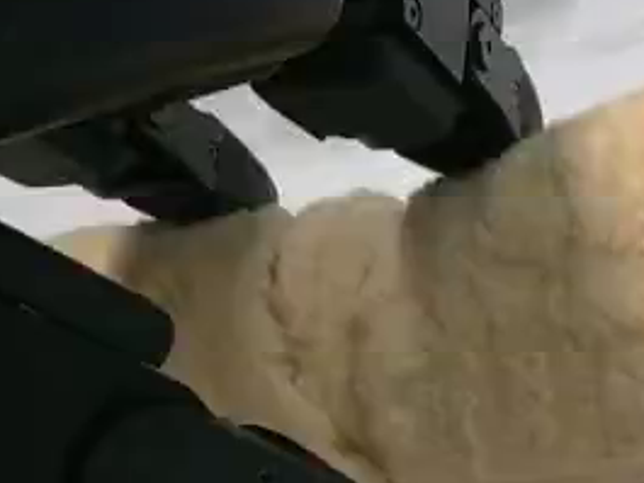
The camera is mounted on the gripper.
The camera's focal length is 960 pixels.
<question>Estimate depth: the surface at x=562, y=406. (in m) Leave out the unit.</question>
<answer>0.146</answer>
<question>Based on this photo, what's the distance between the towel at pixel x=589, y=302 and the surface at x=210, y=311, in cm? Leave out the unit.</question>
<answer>6.4</answer>
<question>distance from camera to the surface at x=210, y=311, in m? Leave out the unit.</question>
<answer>0.166</answer>
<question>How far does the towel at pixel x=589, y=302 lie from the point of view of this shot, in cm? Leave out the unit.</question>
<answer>14.0</answer>
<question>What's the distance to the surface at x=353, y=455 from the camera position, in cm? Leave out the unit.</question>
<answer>16.4</answer>
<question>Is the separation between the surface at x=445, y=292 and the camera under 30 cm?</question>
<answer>yes</answer>
